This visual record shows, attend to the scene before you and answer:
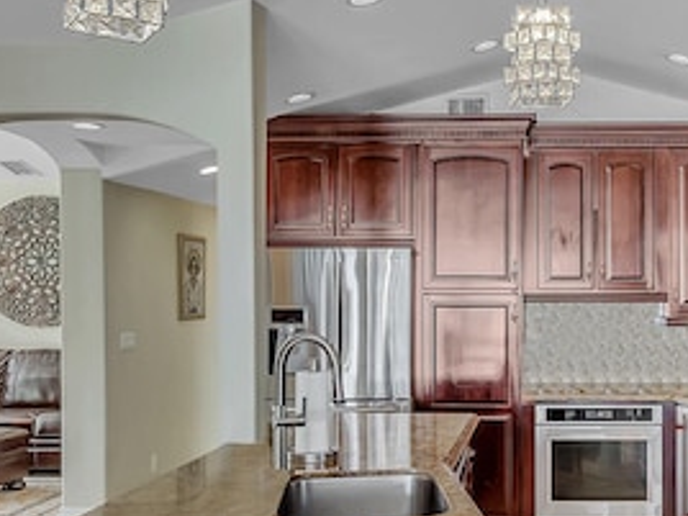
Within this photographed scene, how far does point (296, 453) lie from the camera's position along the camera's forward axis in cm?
286

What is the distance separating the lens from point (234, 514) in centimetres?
216

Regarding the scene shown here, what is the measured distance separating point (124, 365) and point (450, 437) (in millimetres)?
4200

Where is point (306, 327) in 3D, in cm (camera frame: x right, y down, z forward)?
(-20, 42, 557)

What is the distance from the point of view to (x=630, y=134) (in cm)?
551

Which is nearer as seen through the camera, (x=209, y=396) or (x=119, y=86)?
(x=119, y=86)

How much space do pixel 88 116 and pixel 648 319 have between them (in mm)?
3671

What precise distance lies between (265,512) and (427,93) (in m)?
4.23

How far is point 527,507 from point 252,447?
2651mm

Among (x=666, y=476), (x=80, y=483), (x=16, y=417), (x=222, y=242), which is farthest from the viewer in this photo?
(x=16, y=417)

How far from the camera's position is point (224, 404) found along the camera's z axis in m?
3.84

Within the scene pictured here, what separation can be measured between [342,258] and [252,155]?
6.03ft

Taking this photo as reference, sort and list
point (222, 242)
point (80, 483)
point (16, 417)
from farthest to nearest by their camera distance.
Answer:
point (16, 417), point (80, 483), point (222, 242)

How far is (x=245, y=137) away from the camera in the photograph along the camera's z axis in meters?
3.86

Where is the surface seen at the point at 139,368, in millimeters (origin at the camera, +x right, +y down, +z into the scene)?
(-1447, 822, 7113)

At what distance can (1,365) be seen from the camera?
27.6ft

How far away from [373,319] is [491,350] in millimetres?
730

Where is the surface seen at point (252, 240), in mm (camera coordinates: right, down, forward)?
(-346, -66, 3842)

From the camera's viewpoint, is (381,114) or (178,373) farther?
(178,373)

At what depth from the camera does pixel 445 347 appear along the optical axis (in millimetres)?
5537

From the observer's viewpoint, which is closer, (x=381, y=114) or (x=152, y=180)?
(x=381, y=114)

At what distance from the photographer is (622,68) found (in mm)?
5428

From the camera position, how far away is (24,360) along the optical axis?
8334mm
